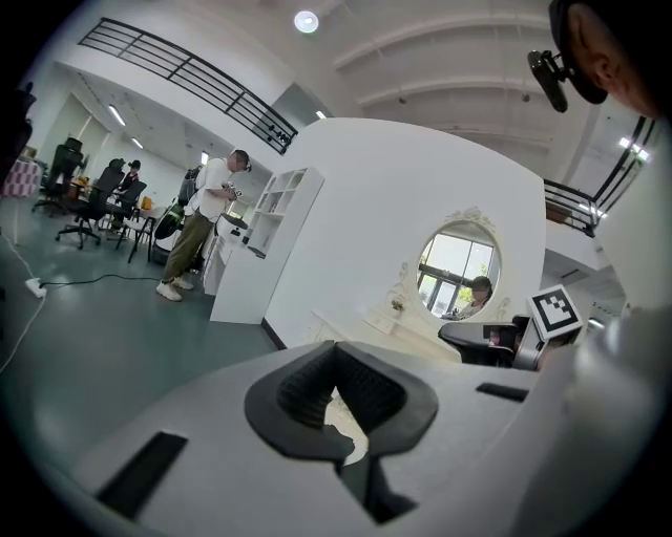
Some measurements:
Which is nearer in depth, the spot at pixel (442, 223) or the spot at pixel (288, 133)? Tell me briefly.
Closer: the spot at pixel (442, 223)
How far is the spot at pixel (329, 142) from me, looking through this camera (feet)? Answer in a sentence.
It's 6.8 feet away.
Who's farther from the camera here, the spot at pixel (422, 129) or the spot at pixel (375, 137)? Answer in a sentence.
It would be the spot at pixel (375, 137).
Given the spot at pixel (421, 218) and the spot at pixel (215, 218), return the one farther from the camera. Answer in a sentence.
That would be the spot at pixel (215, 218).
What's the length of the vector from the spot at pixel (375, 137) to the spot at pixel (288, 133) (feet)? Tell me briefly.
Approximately 10.3 feet.
